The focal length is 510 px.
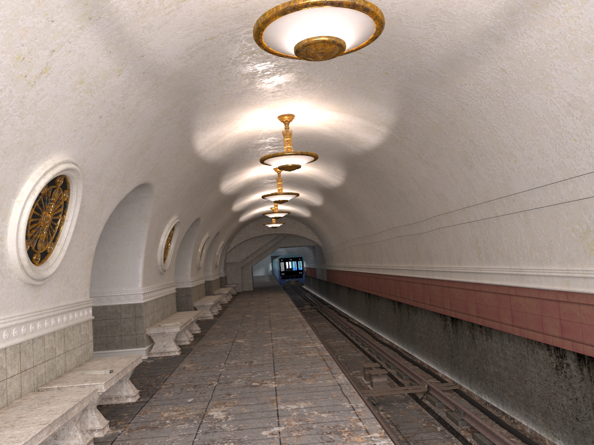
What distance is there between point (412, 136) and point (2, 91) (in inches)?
234

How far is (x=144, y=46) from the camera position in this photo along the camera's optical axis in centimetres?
463

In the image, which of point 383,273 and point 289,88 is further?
point 383,273

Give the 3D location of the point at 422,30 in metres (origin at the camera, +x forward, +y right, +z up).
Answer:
(5.23, 1.27, 1.95)

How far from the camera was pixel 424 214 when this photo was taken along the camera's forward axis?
10.1 metres

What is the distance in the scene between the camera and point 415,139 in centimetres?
805

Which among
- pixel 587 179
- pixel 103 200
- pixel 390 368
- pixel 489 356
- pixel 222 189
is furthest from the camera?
pixel 222 189

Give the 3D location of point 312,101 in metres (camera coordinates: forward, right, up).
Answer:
(8.04, 0.25, 1.90)

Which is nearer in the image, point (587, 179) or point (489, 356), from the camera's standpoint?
point (587, 179)

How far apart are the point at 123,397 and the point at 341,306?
61.8 feet

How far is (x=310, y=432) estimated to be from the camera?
4.55m

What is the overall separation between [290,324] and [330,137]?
16.1 ft

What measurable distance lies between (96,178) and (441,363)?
791 centimetres

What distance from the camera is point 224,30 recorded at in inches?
203

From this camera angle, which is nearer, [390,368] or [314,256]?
[390,368]

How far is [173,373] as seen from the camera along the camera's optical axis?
756 centimetres

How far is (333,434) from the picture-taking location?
4.47m

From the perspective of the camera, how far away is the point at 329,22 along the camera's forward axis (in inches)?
143

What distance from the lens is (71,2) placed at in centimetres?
347

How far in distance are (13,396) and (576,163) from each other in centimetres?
564

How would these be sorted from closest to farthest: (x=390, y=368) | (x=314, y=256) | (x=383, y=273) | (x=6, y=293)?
(x=6, y=293) → (x=390, y=368) → (x=383, y=273) → (x=314, y=256)

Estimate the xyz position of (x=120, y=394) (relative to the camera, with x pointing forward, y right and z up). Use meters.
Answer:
(6.06, -2.07, -2.03)

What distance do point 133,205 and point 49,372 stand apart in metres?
3.95
